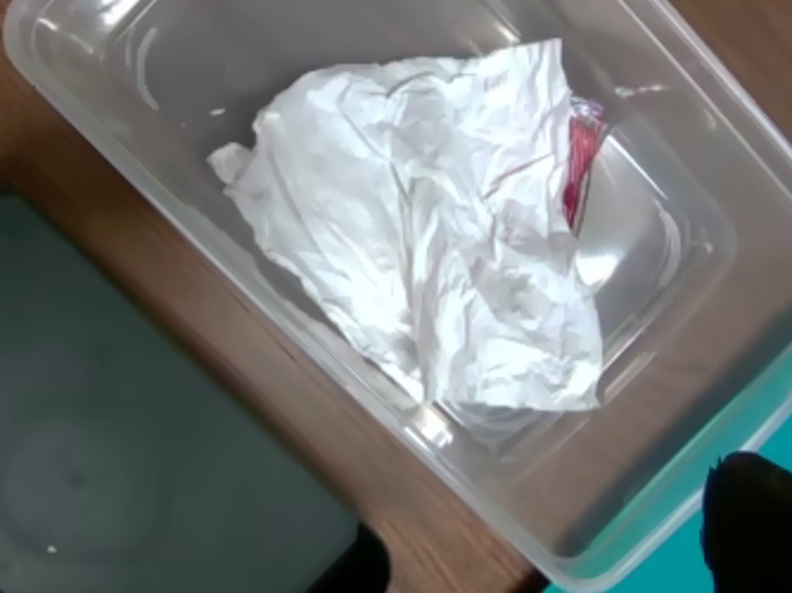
**Question:** How far should the end effector advance along its axis to be level with the white tissue?
**Answer:** 244 mm

**Question:** teleop check: sideways distance from claw to the white tissue?
**Answer:** 26 mm right

